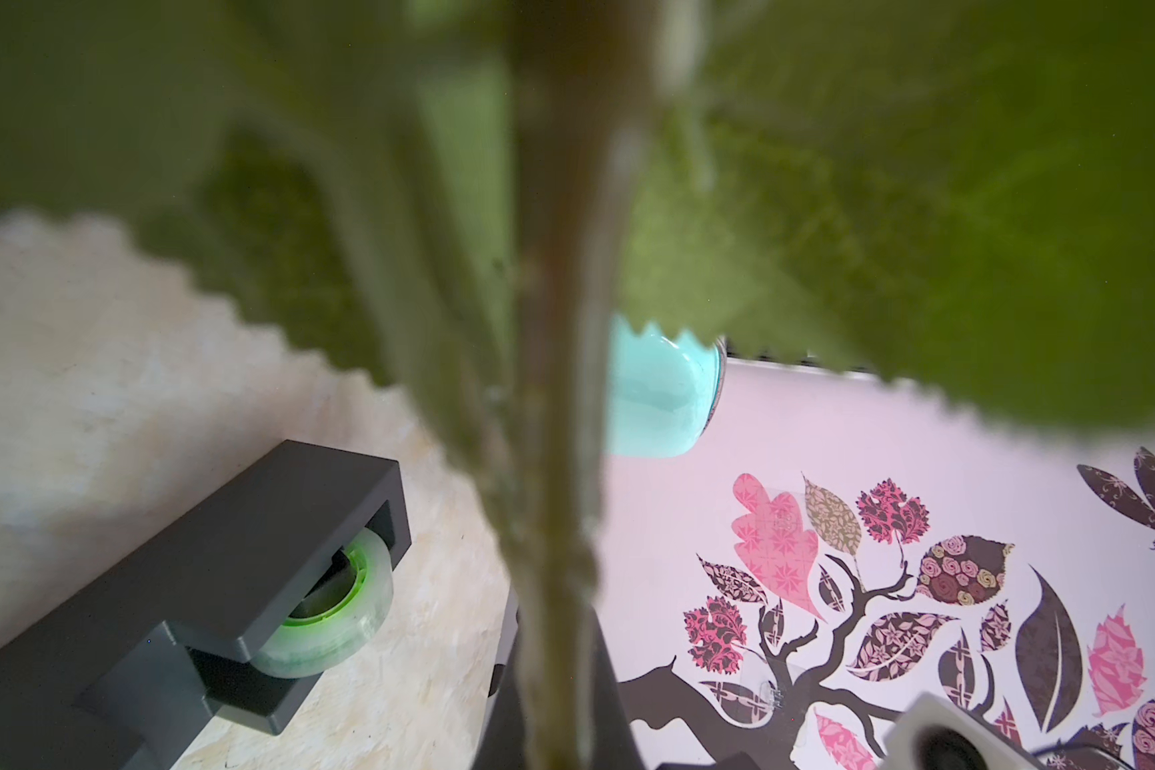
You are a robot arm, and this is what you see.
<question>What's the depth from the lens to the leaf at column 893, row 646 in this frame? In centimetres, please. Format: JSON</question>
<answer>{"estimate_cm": 56.2}</answer>
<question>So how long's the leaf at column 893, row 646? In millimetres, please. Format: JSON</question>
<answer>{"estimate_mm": 105}</answer>
